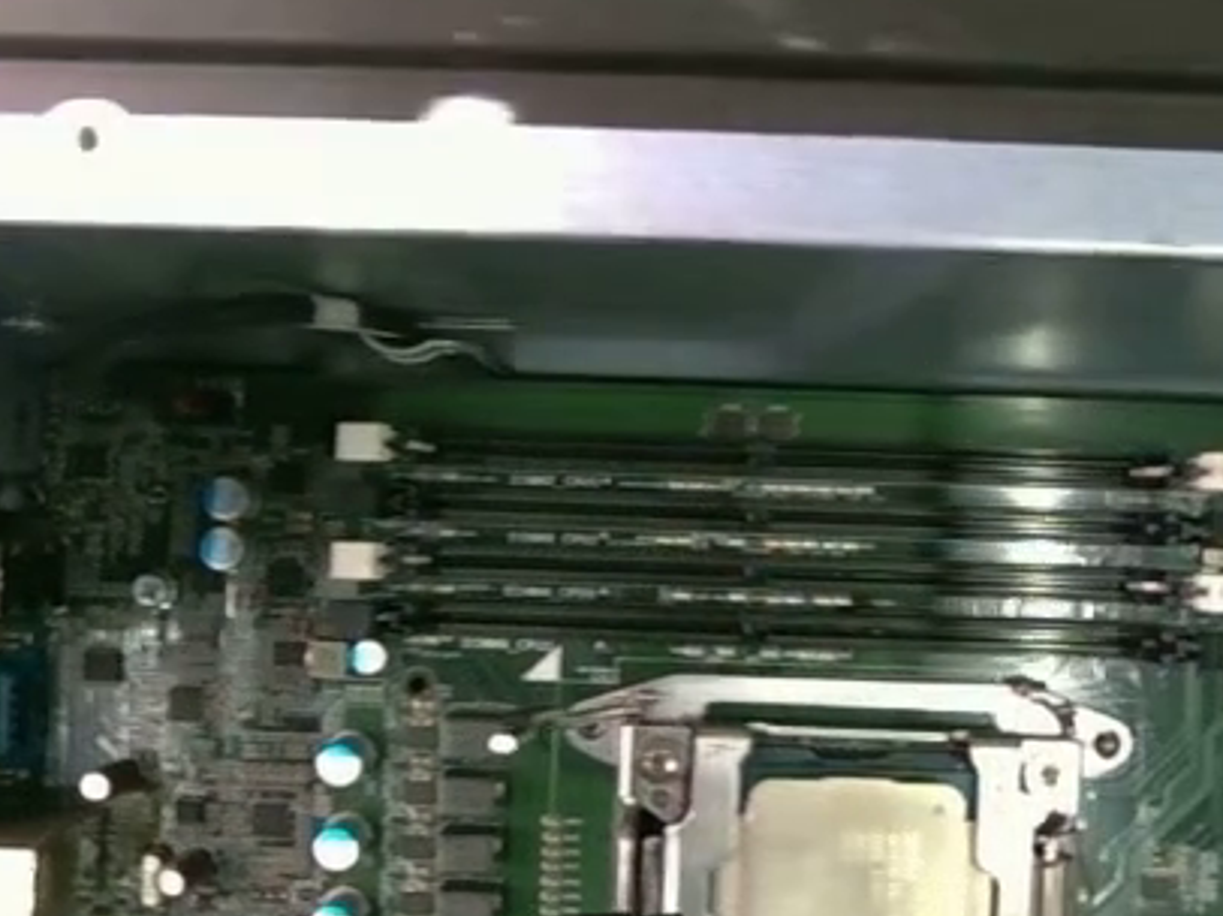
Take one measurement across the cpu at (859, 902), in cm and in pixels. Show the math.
Physical size ≈ 4.3 cm
Endpoints: (724, 902), (971, 902)
Size in pixels = 971 − 724 = 247 px
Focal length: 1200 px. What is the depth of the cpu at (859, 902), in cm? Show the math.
Distance from the camera = focal length × physical size ÷ size in pixels = 1200 × 4.3 ÷ 247 = 20.9 cm
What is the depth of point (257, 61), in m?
0.072
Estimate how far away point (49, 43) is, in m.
0.072
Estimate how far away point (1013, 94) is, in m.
0.070
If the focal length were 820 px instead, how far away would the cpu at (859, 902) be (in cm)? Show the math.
Distance from the camera = focal length × physical size ÷ size in pixels = 820 × 4.3 ÷ 247 = 14.3 cm
